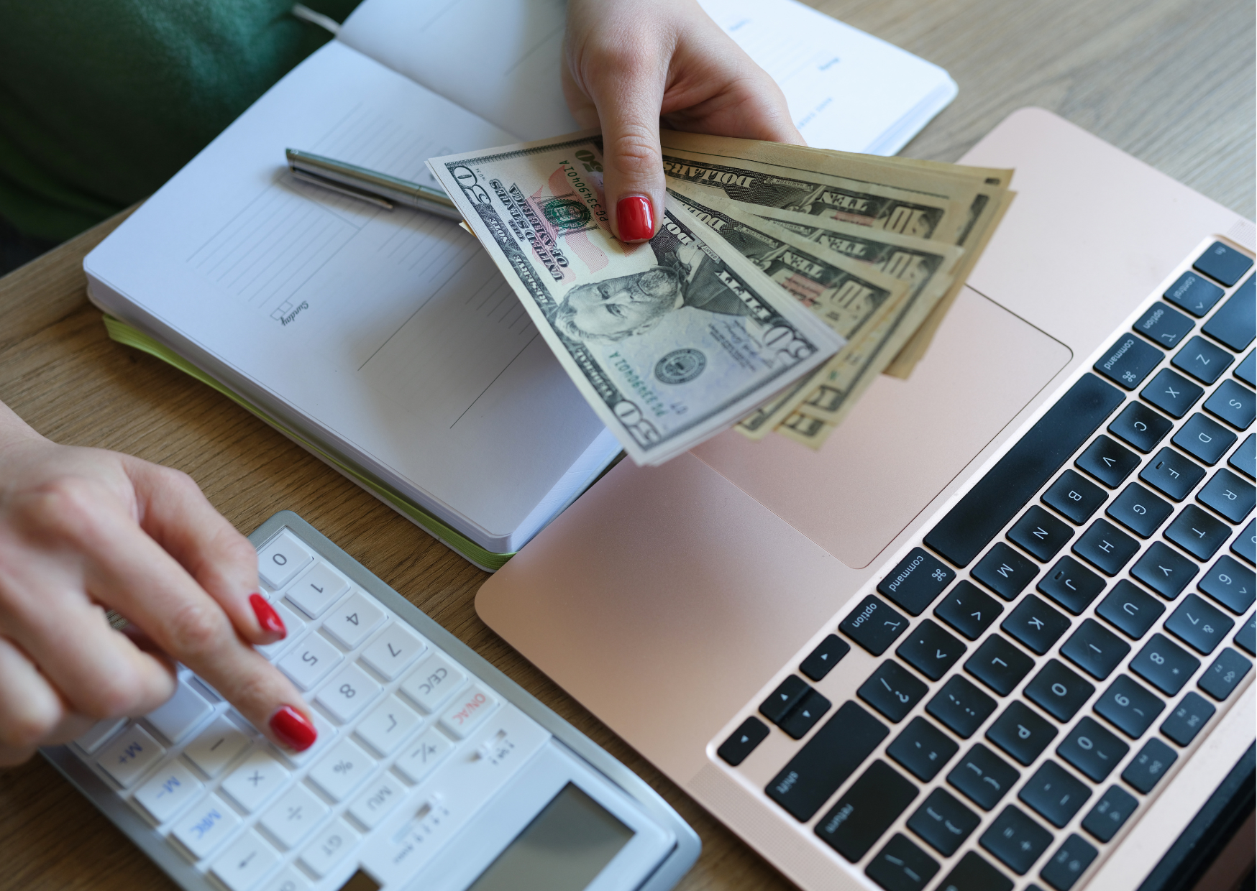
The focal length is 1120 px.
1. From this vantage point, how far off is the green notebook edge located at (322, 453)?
About 38.6 cm from the camera.
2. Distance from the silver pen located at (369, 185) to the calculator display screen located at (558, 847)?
Looks like 25.2 cm.
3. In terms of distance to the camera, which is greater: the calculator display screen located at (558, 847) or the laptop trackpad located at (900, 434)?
The laptop trackpad is farther.
